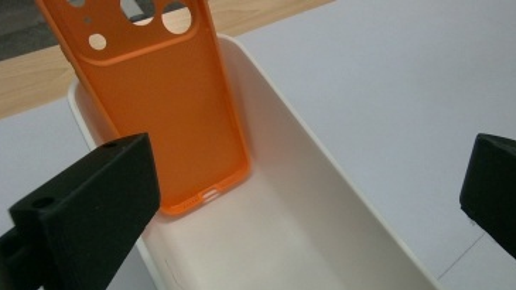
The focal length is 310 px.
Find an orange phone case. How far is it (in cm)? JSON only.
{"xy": [153, 79], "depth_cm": 17.3}
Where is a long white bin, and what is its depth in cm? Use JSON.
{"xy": [282, 265], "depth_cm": 21.3}
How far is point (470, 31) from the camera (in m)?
0.385
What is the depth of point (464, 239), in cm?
24.1
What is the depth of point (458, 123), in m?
0.303
